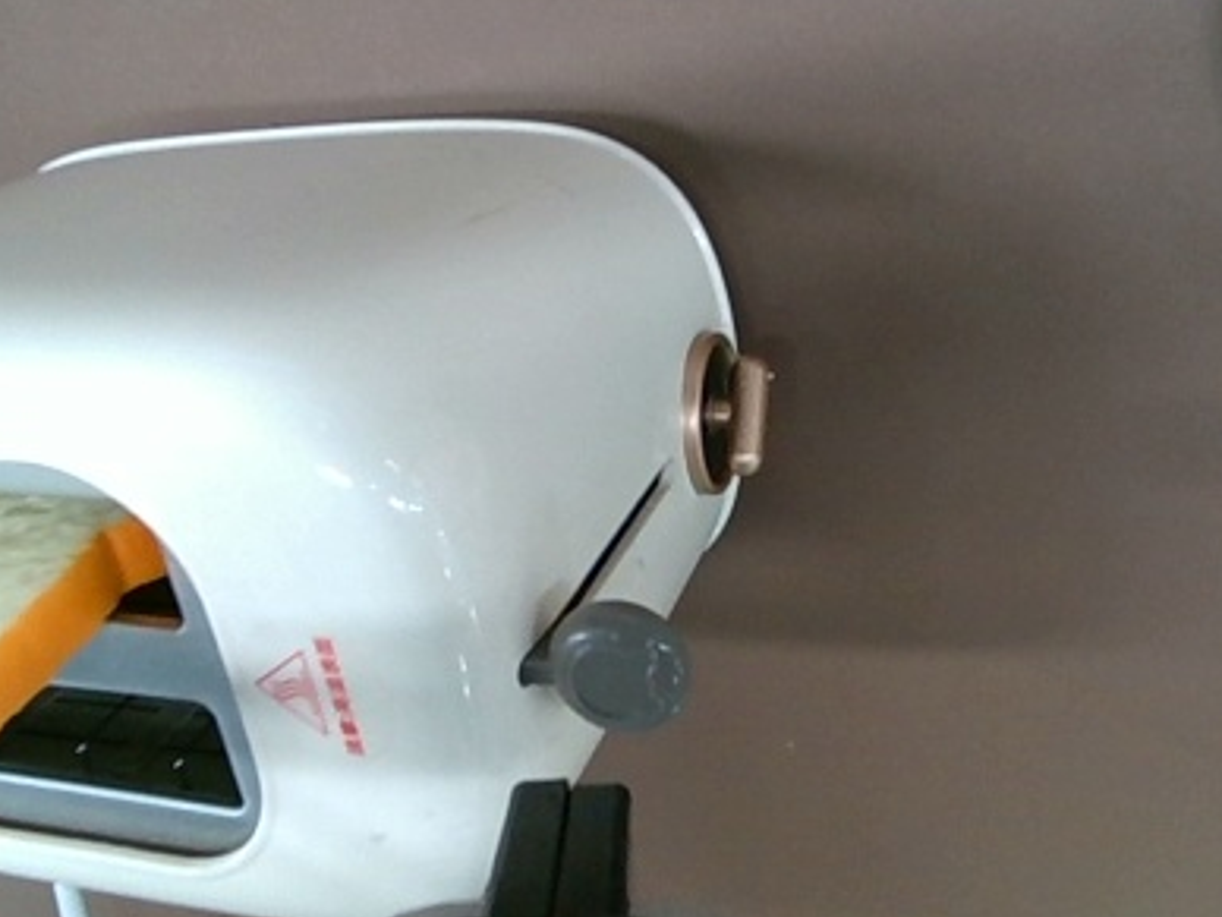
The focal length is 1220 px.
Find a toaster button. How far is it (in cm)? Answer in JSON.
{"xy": [622, 666], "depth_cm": 20.1}
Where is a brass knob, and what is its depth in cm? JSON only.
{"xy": [735, 414], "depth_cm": 29.3}
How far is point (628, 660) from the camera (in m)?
0.201
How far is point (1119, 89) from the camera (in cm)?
27.5
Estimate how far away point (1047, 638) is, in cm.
34.3
